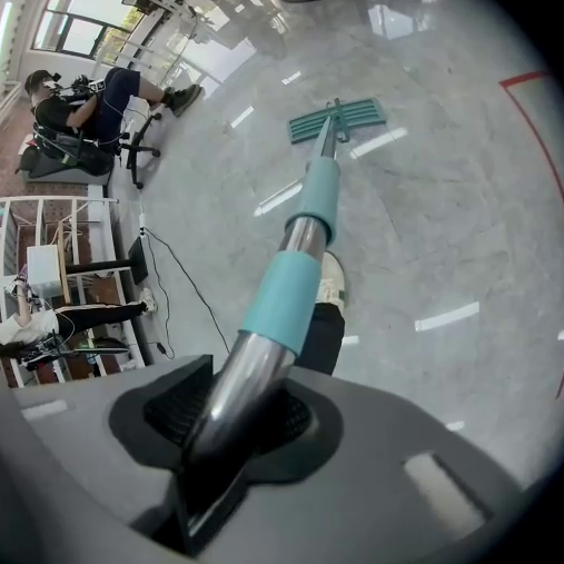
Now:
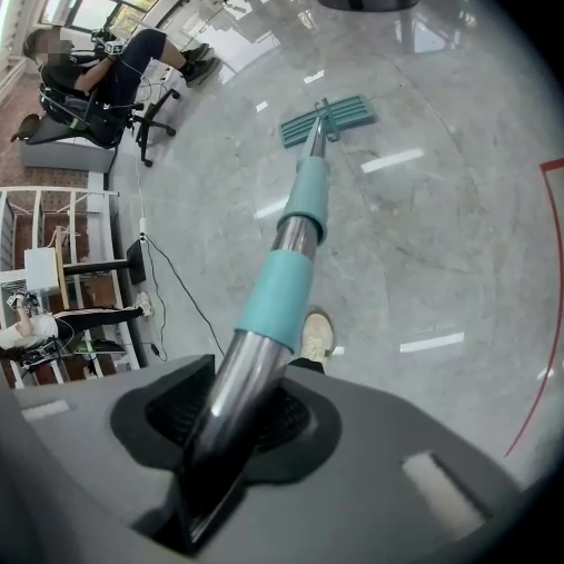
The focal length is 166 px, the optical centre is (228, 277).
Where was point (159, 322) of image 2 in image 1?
[163, 315]
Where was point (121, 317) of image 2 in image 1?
[125, 314]
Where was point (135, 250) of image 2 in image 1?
[136, 248]
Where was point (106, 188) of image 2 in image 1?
[105, 196]
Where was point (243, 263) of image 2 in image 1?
[240, 225]
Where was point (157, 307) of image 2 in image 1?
[160, 300]
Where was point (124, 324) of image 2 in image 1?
[127, 323]
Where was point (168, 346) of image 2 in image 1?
[174, 342]
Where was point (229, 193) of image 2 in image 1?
[221, 165]
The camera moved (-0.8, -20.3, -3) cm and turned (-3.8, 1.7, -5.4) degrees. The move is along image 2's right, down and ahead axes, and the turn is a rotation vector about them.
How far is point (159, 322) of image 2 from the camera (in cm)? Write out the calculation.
Match in image 1: (163, 315)
Lens distortion: small
Without the rotation = (163, 315) rotated by (3.8, -1.7, 5.4) degrees = (155, 297)
Disparity in y = 297 − 322 = -25 px
Pixels from centre = 297 − 277 = 20 px
Depth = (focal length × move down − pixels from centre × move ahead) / disparity = (166 × (-20.3) − 20 × (-3)) / (-25) = (-3369.8 − (-60)) / (-25) = -3309.8 / (-25) = 132.4 cm
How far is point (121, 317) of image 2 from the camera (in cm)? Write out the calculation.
Match in image 1: (125, 314)
Lens distortion: too large to triangulate
Depth by eye ≈ 120.0 cm
